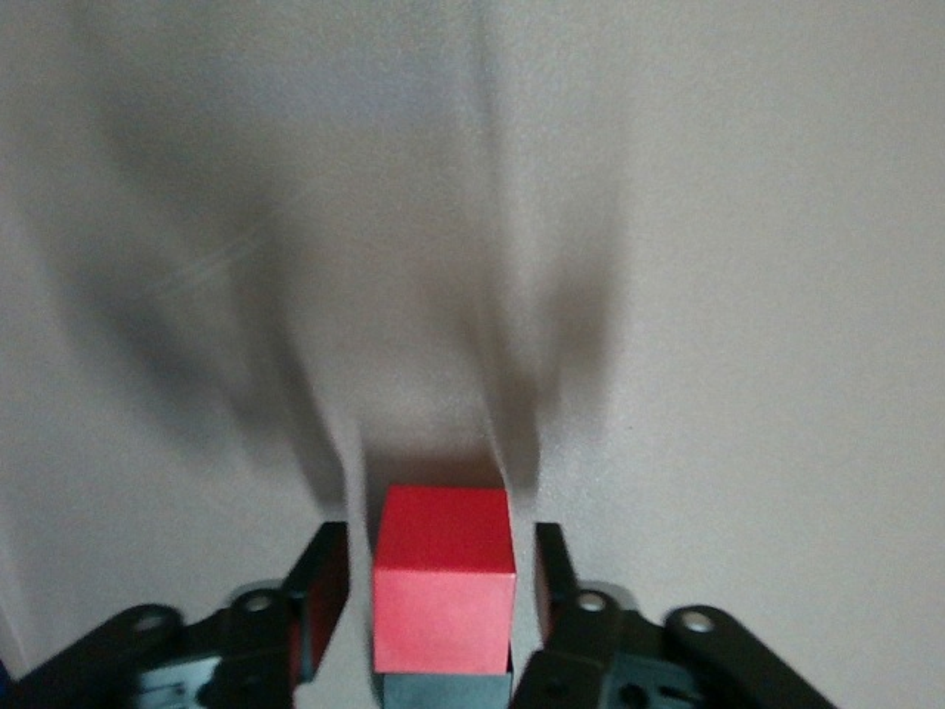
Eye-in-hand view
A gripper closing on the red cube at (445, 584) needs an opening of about 0.031 meters.
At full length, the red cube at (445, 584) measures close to 0.046 meters.
